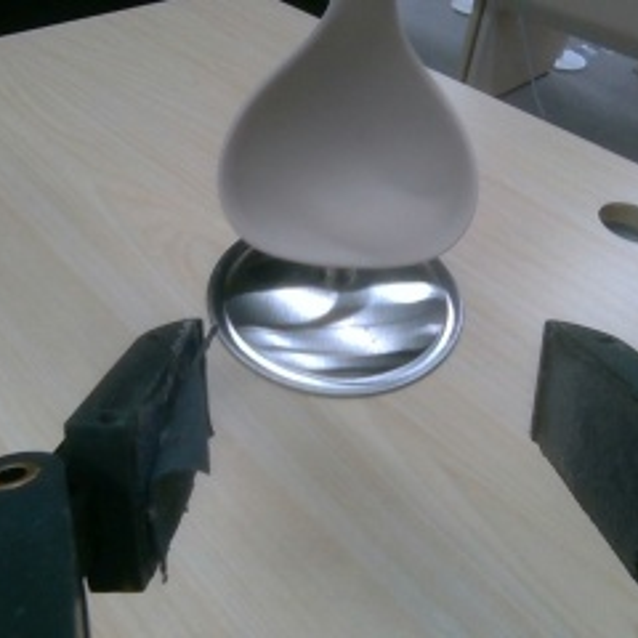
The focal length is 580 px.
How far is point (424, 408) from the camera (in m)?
0.29
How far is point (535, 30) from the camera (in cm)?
194.4
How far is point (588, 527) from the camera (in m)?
0.25
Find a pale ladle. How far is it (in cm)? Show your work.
Pixel: (349, 166)
Edges: (224, 212), (441, 98)
Span in the image = √((441 − 224)² + (212 − 98)²) = 245 px
Real span ≈ 7.9 cm
Distance from the camera = focal length × real span ÷ span in the image = 580 × 7.9 ÷ 245 = 18.7 cm
